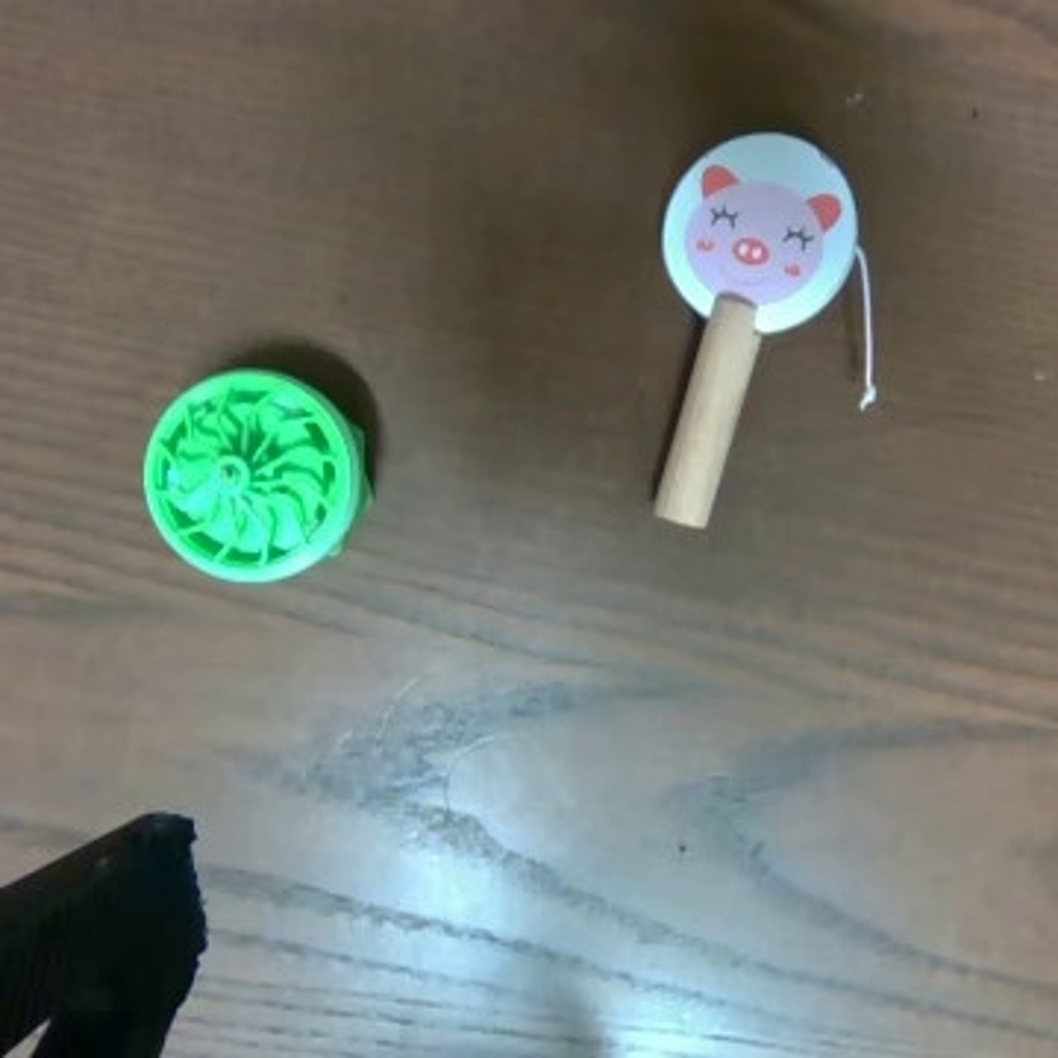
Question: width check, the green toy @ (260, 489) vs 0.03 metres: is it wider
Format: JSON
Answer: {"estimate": true}

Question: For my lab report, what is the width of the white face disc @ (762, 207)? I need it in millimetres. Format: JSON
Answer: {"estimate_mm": 49}

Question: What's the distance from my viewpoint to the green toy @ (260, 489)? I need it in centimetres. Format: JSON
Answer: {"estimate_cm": 23.0}

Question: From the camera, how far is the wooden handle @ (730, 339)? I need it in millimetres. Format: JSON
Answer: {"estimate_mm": 242}

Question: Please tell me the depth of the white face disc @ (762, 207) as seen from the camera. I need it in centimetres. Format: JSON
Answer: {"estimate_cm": 24.1}

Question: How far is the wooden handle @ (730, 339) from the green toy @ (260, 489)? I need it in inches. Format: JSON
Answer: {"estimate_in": 4.8}

